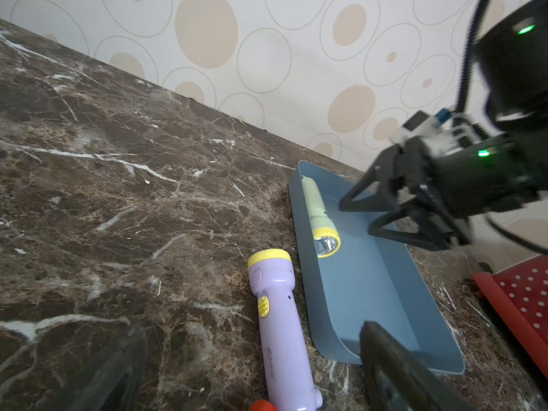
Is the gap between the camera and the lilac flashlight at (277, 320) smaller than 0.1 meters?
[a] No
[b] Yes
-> a
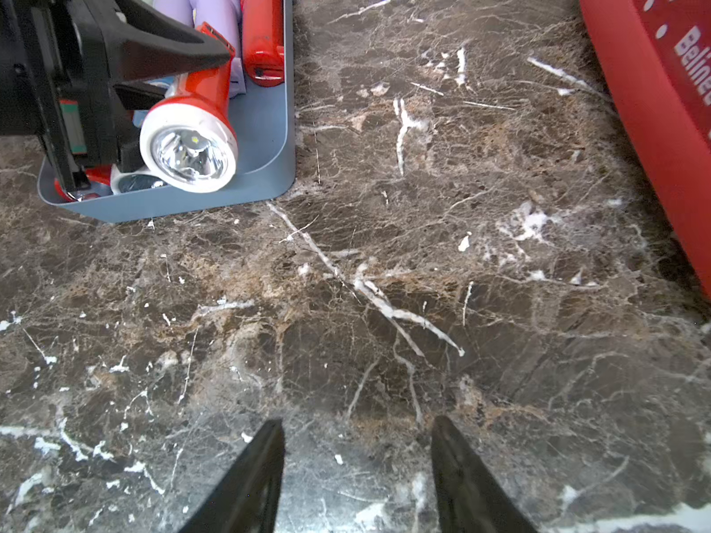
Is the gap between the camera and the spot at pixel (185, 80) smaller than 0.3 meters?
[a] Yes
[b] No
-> a
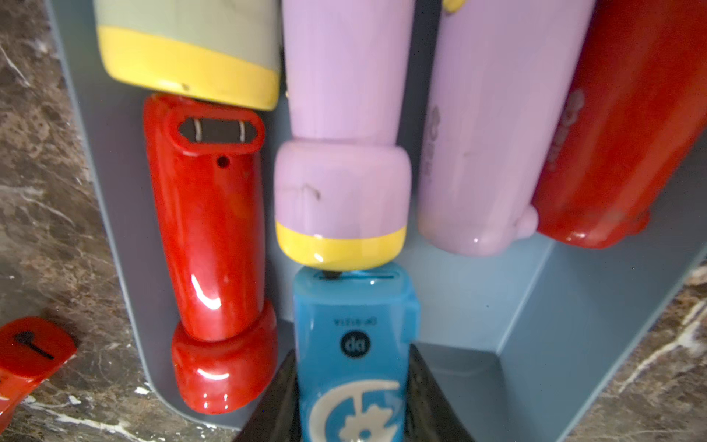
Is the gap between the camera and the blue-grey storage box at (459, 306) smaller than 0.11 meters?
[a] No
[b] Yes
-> a
